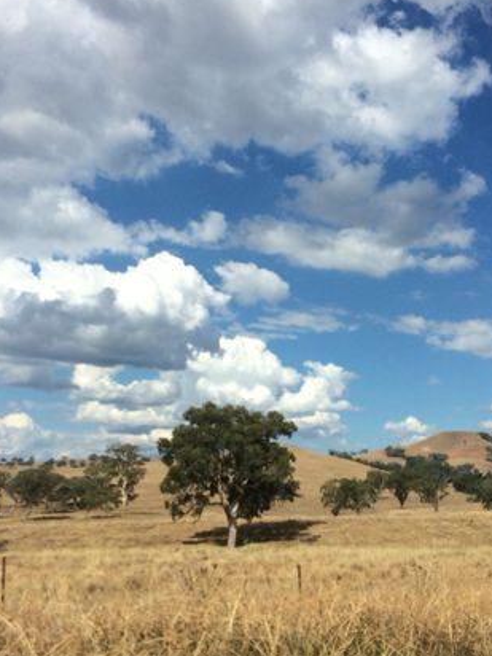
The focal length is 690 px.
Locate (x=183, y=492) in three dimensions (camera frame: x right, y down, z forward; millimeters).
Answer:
(-4053, 10910, 45021)

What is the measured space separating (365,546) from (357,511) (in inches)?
1517

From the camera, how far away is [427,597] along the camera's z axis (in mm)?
7976

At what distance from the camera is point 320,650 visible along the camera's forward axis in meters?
6.37

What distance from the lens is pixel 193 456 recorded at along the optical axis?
43381 mm

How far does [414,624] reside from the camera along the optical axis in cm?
694

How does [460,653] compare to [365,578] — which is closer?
[460,653]

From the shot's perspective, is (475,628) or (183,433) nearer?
(475,628)

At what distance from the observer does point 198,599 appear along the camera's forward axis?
7.64 m

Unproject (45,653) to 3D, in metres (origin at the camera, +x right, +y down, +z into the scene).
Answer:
(-1.71, 2.79, 5.84)

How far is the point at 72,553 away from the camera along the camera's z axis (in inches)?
1494

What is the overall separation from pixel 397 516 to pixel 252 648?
5524 centimetres

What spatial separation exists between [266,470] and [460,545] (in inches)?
512

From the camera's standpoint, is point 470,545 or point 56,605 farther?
point 470,545

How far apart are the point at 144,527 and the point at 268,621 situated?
164 ft

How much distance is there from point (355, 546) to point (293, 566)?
12.6 metres

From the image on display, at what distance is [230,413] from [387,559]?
688 inches

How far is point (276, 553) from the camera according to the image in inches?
1484

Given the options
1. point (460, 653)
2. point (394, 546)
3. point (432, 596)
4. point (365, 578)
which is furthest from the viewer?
point (394, 546)

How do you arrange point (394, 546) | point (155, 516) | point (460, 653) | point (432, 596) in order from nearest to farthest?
point (460, 653)
point (432, 596)
point (394, 546)
point (155, 516)

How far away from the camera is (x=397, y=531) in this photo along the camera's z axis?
4911 cm

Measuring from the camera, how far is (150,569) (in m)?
28.4

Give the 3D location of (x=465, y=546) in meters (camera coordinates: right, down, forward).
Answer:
(13.31, 13.33, 40.83)
